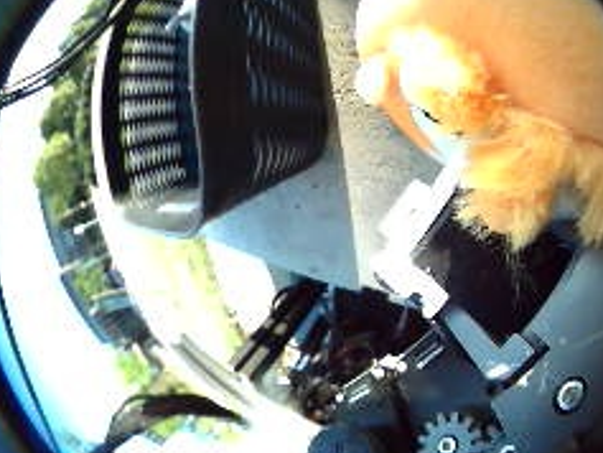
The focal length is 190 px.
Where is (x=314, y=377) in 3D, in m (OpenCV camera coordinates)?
(0.018, 0.335, 0.362)

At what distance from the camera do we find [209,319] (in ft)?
7.93

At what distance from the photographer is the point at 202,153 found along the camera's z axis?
66mm

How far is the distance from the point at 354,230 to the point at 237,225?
0.661 feet

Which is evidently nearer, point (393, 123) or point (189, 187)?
point (393, 123)

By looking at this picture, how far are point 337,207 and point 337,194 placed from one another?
0.59 inches

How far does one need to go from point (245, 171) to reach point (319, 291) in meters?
0.37

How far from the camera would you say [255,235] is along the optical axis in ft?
1.03

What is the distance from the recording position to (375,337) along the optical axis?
0.40 metres

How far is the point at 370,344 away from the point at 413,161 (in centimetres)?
41.1

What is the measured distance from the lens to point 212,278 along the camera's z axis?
5.888ft

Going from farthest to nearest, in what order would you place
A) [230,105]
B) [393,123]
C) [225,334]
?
[225,334]
[393,123]
[230,105]

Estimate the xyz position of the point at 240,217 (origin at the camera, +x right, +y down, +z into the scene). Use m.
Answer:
(-0.099, -0.014, 0.312)

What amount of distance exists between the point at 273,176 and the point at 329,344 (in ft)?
1.36

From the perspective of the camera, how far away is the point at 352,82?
0.15 meters

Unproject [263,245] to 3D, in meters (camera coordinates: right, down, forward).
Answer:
(-0.062, 0.031, 0.315)

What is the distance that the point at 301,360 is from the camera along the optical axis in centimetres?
46.4

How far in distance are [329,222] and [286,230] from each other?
0.229 feet

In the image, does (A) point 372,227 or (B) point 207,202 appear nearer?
(B) point 207,202

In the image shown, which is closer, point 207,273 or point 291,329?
point 291,329

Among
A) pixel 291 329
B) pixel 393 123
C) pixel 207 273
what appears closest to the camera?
pixel 393 123

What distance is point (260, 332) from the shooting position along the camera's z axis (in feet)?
1.00

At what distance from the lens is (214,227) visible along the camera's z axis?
369 millimetres
